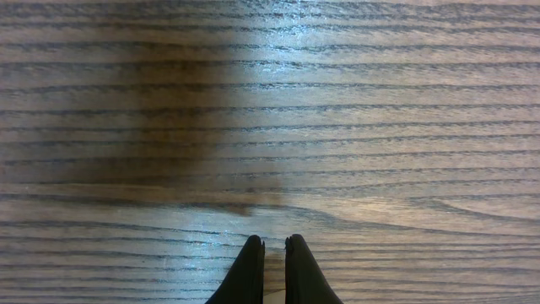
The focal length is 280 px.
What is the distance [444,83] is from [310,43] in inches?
2.31

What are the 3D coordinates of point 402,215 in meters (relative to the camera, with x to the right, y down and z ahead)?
(0.060, 0.029, 0.124)

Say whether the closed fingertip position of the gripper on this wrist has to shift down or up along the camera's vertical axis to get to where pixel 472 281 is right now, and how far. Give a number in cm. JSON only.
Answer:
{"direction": "down", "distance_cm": 3.6}

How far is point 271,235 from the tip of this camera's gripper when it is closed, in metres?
0.019

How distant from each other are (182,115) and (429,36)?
95 millimetres

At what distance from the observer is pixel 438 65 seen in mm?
107

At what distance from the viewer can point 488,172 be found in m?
0.127

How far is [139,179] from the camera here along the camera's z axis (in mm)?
97

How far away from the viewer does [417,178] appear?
0.120 m

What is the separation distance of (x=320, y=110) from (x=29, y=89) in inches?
3.69

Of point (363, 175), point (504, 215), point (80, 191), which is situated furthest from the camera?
point (504, 215)

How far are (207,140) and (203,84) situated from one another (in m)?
0.020

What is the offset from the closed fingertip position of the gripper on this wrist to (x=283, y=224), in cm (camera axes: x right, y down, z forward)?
(0.6, -0.4, 1.8)

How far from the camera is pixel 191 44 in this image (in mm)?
88

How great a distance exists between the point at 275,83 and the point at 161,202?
60mm

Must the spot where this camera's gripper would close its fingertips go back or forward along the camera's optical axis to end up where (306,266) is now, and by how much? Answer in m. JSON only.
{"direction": "back", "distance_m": 0.025}

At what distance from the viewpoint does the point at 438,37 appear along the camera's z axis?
0.103m

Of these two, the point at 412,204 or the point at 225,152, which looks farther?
the point at 412,204

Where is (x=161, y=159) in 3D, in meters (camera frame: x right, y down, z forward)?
(-0.038, 0.002, 0.096)

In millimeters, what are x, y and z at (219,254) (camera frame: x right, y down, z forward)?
(-21, 42, 112)

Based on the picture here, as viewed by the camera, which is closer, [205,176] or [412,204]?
[205,176]

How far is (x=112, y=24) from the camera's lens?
0.082 metres

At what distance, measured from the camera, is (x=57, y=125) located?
0.284 feet

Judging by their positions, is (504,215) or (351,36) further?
(504,215)

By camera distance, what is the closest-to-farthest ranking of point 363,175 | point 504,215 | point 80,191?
point 80,191 → point 363,175 → point 504,215

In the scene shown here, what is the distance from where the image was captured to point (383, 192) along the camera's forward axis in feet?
0.390

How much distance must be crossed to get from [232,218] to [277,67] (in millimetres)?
59
